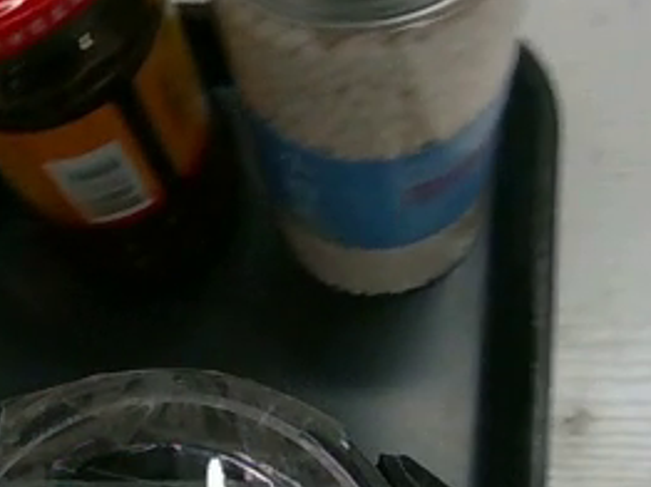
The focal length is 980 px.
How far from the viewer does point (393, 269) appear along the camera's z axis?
260mm

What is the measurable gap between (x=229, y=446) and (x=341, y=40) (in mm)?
77

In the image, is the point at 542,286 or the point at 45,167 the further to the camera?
the point at 542,286

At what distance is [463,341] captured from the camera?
0.913ft

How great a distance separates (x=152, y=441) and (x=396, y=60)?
85 millimetres

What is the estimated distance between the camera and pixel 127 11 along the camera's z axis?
0.19 m

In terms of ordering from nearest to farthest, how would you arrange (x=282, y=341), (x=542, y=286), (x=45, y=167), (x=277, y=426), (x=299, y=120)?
1. (x=277, y=426)
2. (x=299, y=120)
3. (x=45, y=167)
4. (x=542, y=286)
5. (x=282, y=341)

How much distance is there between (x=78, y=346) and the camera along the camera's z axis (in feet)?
0.94

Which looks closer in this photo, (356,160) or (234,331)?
(356,160)

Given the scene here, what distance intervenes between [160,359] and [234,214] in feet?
0.16

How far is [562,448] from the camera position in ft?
0.87

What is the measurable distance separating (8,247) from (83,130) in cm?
10.6

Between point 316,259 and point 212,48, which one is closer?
point 316,259

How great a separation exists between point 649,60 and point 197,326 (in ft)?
0.51

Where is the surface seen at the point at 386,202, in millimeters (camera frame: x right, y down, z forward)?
(13, -8, 220)

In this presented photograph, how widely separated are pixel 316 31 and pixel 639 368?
0.15m

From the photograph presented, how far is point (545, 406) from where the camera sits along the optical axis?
0.812ft

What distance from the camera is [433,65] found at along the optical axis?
0.578 feet

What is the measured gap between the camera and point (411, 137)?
0.20 m

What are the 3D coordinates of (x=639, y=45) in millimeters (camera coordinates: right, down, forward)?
(92, -57, 309)

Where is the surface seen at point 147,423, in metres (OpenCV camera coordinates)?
(-0.021, 0.021, 0.113)

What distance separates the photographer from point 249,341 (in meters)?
0.28

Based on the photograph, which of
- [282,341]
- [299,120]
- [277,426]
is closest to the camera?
[277,426]
